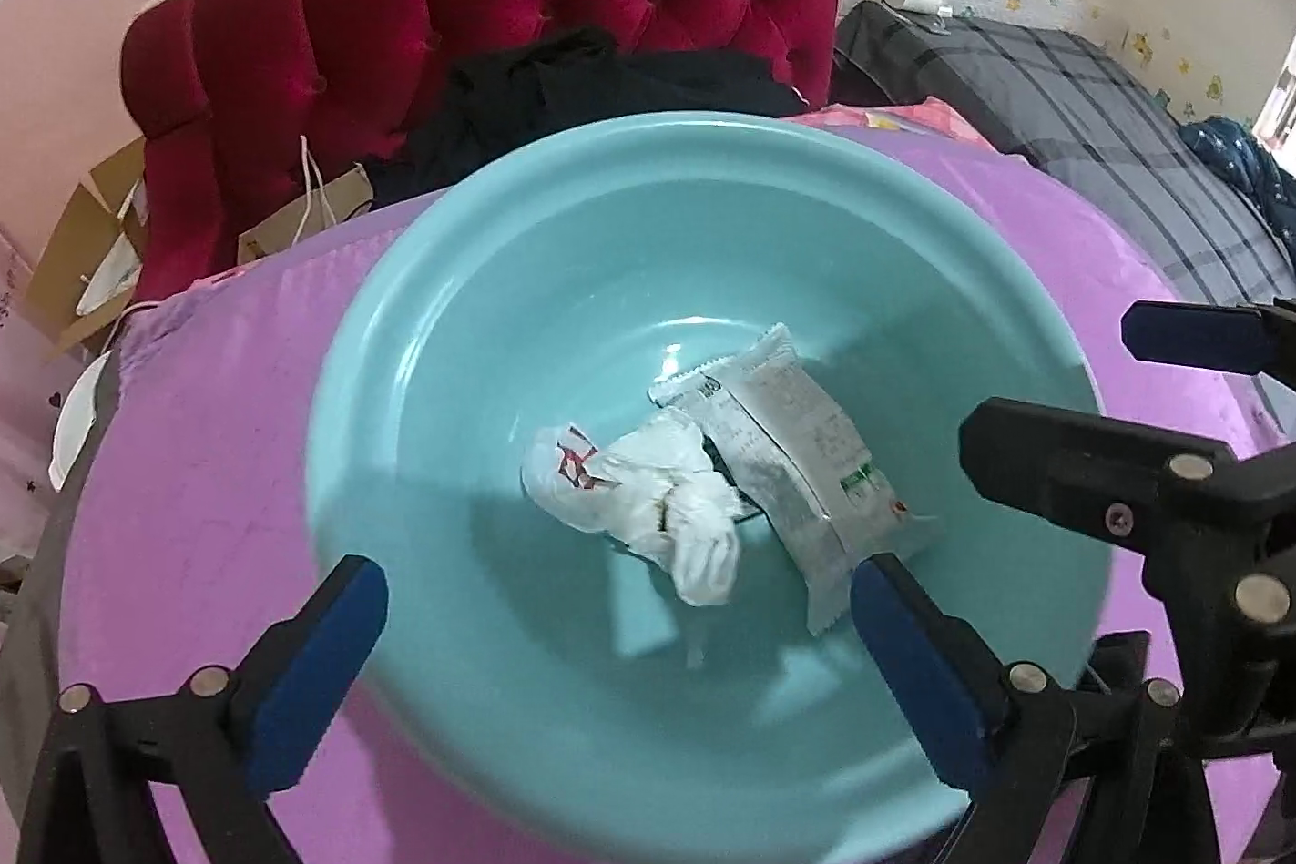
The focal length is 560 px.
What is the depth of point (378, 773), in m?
0.18
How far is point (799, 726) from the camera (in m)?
0.16
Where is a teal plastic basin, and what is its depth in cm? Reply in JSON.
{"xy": [459, 352], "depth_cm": 20.6}
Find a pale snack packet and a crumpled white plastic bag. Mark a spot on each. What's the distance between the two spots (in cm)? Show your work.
Pale snack packet: at (799, 461), depth ~ 20.2 cm
Crumpled white plastic bag: at (650, 497), depth ~ 19.2 cm
Offset in the image plane ~ 5.8 cm
Depth offset = 20.2 - 19.2 = 1.0 cm
Distance = sqrt(offset in the image plane**2 + depth offset**2) = sqrt(5.8**2 + 1.0**2) = 5.9 cm
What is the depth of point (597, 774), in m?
0.12
